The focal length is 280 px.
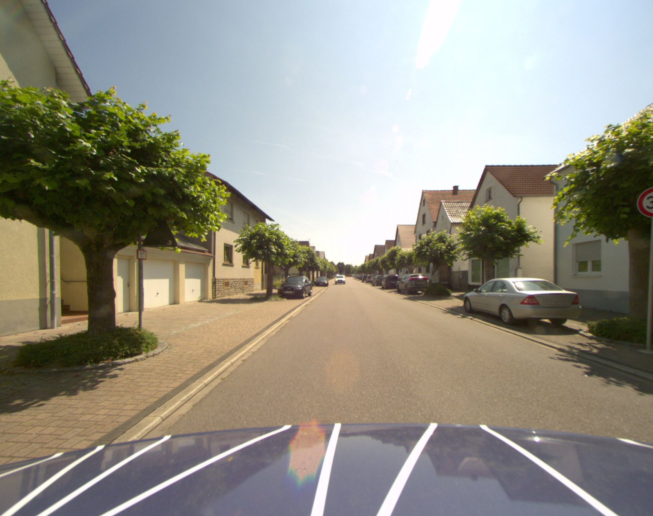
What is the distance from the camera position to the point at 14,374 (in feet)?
15.0

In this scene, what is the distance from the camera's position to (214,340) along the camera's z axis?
7.43m

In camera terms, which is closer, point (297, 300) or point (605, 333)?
point (605, 333)

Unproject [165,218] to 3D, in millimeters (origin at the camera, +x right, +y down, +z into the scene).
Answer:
(-2756, -655, 5075)

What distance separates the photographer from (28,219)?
15.3ft

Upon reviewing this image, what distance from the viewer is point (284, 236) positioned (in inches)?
767

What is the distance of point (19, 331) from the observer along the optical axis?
6971 millimetres

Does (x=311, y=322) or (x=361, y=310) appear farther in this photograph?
(x=361, y=310)

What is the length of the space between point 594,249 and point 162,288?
18626 mm

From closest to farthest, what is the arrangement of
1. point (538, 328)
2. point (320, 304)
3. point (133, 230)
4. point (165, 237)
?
point (133, 230) < point (165, 237) < point (538, 328) < point (320, 304)

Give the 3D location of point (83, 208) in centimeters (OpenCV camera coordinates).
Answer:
(-366, -71, 452)

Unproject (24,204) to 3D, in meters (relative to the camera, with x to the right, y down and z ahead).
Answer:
(-4.10, -0.70, 4.12)

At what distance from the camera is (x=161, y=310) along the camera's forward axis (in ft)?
40.4

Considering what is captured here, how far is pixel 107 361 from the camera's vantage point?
489 centimetres

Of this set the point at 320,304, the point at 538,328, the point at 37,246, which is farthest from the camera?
the point at 320,304

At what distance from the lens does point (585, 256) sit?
1176 centimetres

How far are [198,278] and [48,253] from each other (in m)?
8.68

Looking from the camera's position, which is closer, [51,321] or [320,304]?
[51,321]

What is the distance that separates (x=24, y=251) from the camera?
7.26m

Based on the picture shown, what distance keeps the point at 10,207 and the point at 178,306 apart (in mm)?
10078

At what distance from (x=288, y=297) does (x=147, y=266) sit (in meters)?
10.3

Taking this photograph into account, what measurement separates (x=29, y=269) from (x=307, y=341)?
7078 millimetres

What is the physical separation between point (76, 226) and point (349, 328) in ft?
22.6
